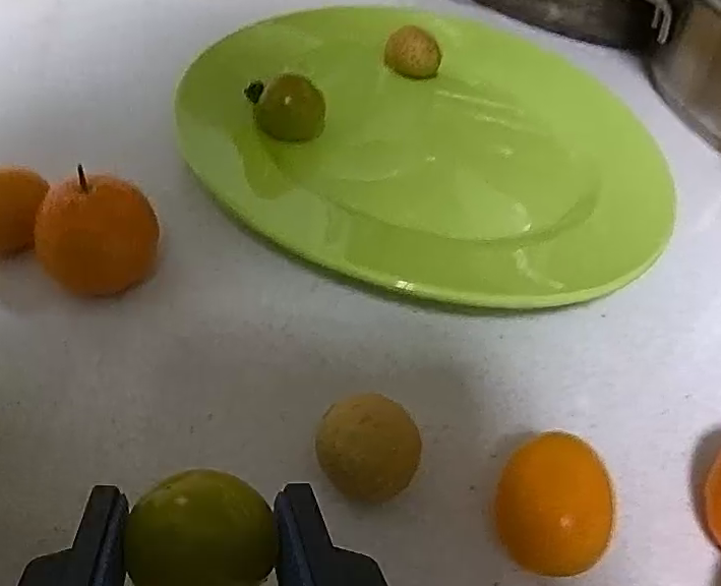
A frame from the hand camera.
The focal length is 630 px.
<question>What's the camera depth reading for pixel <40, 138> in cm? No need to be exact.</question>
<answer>about 25 centimetres</answer>
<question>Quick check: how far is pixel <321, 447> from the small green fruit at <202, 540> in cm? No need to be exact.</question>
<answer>about 6 centimetres</answer>
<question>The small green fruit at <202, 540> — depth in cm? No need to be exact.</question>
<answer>about 10 centimetres</answer>
